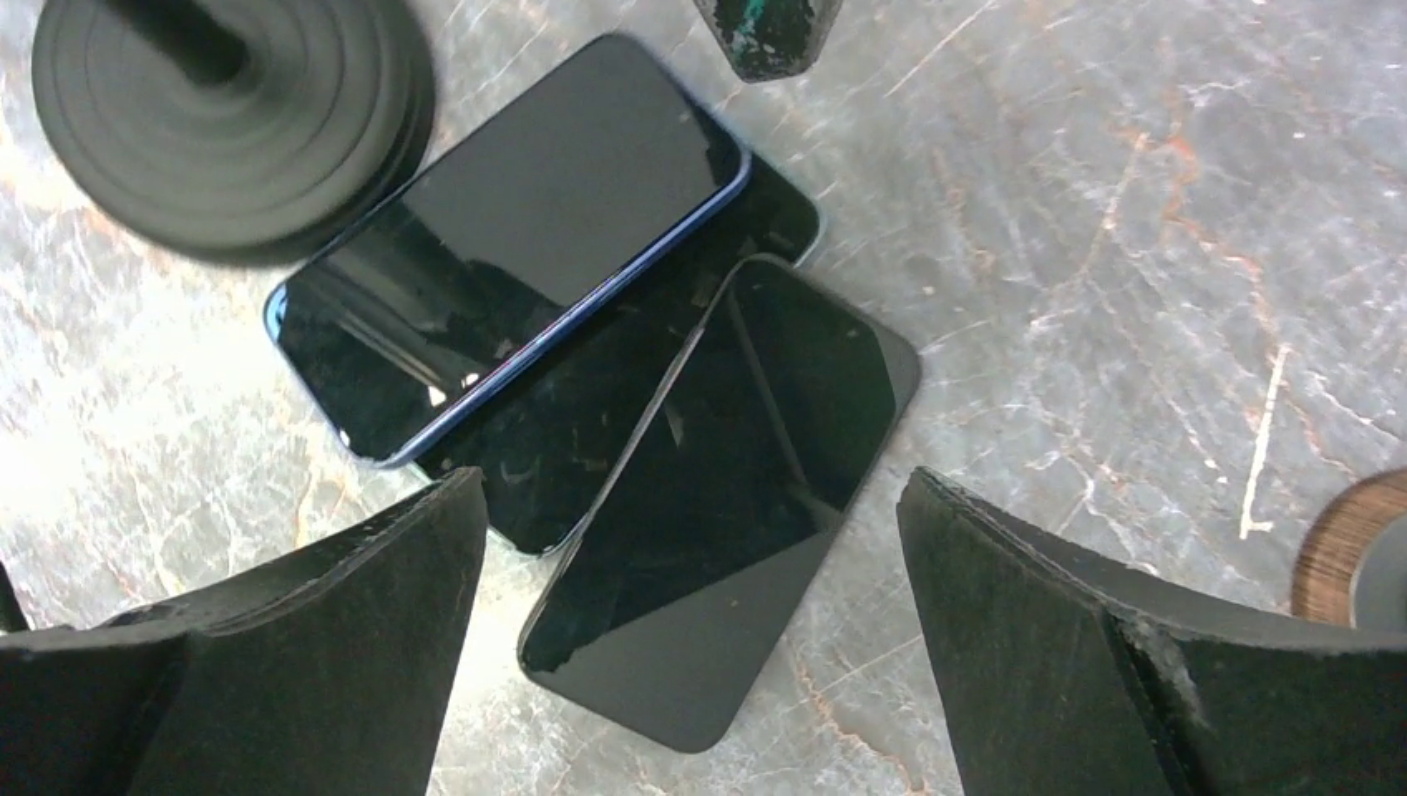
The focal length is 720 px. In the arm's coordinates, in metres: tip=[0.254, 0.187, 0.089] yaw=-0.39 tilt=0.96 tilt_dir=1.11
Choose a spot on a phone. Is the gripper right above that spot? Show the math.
Phone: at (515, 236)
Where the gripper would land: (670, 470)
Gap right in the picture ≈ -0.048 m
Gap up in the picture ≈ 0.072 m
Picture right, in the arm's axes = (cos(yaw), sin(yaw)) = (cos(-0.39), sin(-0.39)) = (0.925, -0.380)
Picture up, in the arm's axes = (-sin(yaw), cos(yaw)) = (0.380, 0.925)
Move = gap right · picture right + gap up · picture up = -0.048 · (0.925, -0.380) + 0.072 · (0.380, 0.925) = (-0.017, 0.085) m
Goal = tip + move = (0.254, 0.187) + (-0.017, 0.085) = (0.237, 0.272) m
Length of the move = √((-0.017)² + 0.085²) = 0.087 m
Lined up (within 0.02 m)? 0.087 ≥ 0.02, so no
